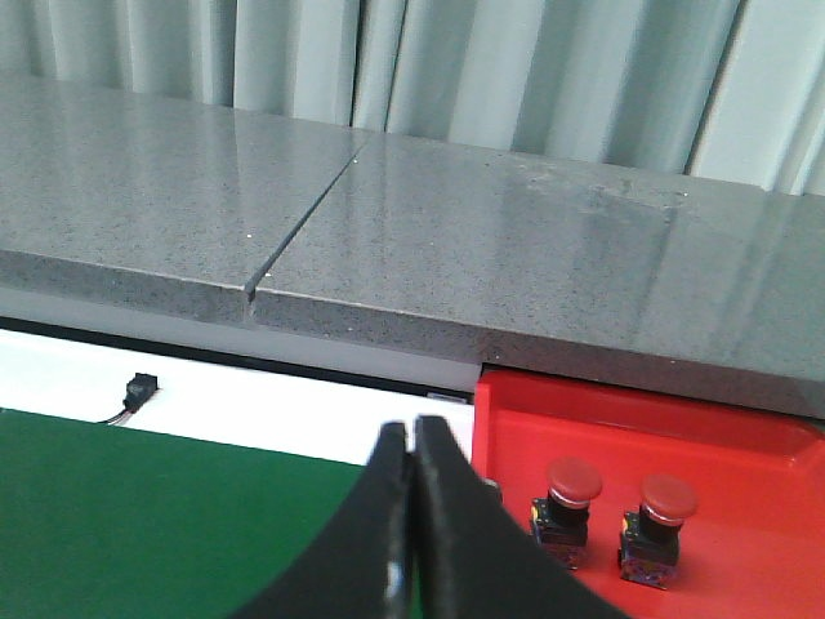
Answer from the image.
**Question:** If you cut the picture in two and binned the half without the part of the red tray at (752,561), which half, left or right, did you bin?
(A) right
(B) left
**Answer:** (B)

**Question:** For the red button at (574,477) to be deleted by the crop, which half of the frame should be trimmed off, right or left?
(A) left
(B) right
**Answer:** (B)

